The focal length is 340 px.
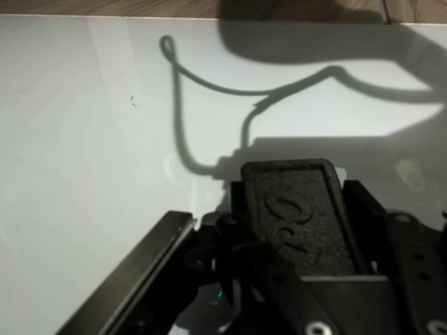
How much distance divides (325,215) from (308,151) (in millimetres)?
109

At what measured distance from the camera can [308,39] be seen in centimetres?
44.9

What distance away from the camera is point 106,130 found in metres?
0.29

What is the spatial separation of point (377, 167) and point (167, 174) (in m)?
0.15

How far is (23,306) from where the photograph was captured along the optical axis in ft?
0.56

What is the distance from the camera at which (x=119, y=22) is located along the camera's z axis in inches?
22.83

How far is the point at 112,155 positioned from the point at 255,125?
0.382 ft

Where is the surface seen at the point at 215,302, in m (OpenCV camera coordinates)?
(-0.003, 0.066, 0.167)

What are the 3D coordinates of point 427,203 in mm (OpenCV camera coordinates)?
(123, 22, 202)

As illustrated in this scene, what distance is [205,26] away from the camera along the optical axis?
0.53m

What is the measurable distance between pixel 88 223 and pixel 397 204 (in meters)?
0.19

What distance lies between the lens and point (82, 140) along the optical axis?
28.6 centimetres

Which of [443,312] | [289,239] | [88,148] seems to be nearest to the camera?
[443,312]

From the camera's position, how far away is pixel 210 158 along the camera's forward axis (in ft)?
0.83

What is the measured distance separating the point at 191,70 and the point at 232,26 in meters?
0.17

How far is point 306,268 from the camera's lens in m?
0.13

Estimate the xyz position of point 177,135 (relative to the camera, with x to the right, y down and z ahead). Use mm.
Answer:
(-38, -27, 281)

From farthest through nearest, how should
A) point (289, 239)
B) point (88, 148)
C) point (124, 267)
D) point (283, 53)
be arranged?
point (283, 53)
point (88, 148)
point (289, 239)
point (124, 267)

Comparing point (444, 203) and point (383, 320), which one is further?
point (444, 203)

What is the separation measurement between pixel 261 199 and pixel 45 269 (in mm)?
123

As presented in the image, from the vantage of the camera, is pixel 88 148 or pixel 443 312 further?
pixel 88 148

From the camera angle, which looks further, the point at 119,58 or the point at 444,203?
the point at 119,58

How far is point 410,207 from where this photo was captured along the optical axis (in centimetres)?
20.1
